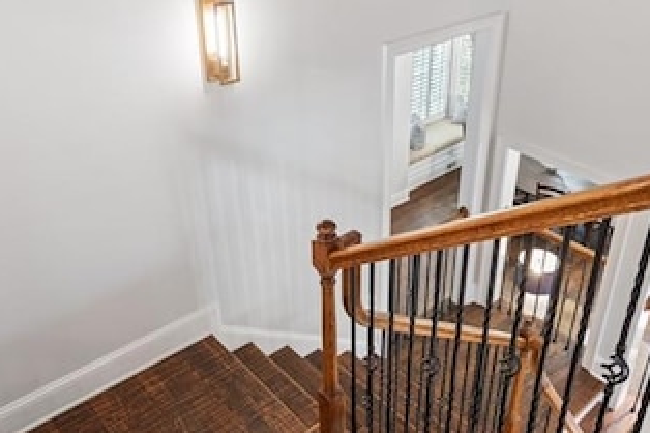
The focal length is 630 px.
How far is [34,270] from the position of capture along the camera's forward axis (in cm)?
286

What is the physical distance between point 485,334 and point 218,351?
1855 millimetres

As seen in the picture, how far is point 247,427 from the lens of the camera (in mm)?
3173

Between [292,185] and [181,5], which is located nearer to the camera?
[181,5]

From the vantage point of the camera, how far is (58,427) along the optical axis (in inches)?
125

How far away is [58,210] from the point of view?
2.81m

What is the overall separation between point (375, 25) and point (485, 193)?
201cm

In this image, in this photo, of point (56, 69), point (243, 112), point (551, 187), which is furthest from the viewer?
point (551, 187)

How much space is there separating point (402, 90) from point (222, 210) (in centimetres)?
322

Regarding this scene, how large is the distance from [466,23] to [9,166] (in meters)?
2.79

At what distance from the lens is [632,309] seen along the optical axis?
129 centimetres

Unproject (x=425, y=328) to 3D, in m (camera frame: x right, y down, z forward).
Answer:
(0.41, 0.45, 2.55)

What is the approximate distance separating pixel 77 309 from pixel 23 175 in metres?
0.78

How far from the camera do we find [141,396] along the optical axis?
3343 millimetres

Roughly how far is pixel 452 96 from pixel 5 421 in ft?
18.8

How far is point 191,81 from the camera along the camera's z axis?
290cm

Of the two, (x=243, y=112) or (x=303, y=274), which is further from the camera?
(x=303, y=274)

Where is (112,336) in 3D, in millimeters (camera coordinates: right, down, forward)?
(-1068, 602, 3310)

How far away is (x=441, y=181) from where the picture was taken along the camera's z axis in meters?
7.34

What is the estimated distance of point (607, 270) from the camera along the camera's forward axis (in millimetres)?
4740

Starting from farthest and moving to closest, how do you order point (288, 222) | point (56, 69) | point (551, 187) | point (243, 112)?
1. point (551, 187)
2. point (288, 222)
3. point (243, 112)
4. point (56, 69)

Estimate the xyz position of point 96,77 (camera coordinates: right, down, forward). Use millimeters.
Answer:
(-930, -573, 2619)

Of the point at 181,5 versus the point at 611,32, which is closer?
the point at 181,5
